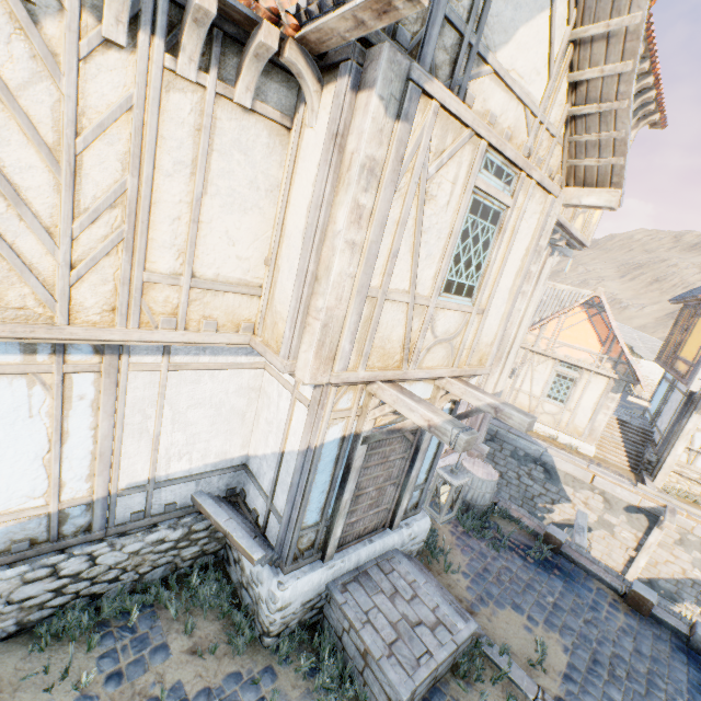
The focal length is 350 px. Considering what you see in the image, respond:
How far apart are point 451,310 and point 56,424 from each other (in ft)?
16.0

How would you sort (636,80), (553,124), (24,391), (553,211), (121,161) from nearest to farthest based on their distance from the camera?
(121,161) < (24,391) < (553,124) < (553,211) < (636,80)

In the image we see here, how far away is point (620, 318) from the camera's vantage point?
245 feet

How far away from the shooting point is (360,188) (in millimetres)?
3143

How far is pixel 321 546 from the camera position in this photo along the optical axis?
5191 millimetres

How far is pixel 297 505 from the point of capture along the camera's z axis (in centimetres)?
459

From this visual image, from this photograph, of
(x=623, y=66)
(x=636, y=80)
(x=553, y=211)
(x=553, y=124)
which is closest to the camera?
(x=623, y=66)

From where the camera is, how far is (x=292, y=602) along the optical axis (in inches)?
188

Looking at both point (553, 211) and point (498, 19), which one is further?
point (553, 211)

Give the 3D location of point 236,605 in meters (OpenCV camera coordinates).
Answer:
(-1.72, 3.82, 5.26)

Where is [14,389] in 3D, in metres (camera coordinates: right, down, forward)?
(-3.41, 0.39, 3.56)

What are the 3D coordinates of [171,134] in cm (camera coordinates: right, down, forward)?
(-159, -192, 311)

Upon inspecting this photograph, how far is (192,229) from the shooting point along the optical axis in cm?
345

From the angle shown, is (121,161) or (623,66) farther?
(623,66)

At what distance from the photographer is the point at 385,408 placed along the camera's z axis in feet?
14.2

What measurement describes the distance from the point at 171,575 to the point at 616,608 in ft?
27.6

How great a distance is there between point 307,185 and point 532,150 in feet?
11.2

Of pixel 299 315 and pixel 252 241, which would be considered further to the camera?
pixel 252 241

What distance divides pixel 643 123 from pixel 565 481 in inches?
455

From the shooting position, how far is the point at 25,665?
13.3ft

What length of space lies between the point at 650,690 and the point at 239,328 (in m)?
8.51

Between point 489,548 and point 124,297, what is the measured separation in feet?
27.6

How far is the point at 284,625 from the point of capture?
15.9 ft
